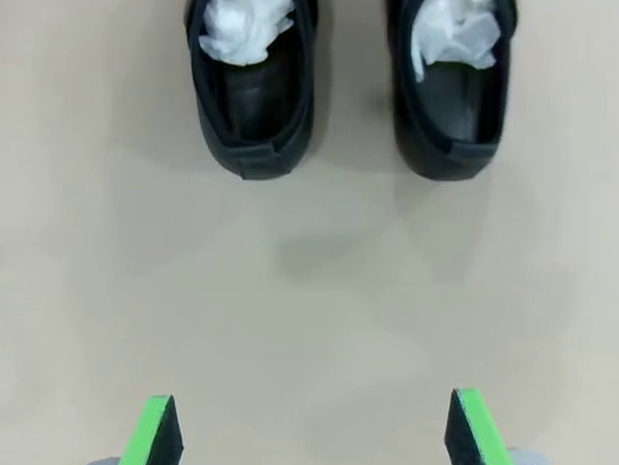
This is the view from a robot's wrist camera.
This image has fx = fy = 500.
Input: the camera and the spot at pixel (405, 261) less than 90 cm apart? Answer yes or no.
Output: Yes.
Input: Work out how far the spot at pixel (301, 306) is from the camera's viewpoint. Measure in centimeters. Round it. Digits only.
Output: 38
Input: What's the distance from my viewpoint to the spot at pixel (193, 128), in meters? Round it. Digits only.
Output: 0.36
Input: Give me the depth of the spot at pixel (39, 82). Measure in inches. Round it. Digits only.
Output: 14
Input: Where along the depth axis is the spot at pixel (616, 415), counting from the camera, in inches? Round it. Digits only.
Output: 16
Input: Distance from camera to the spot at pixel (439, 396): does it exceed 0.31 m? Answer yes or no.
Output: Yes.
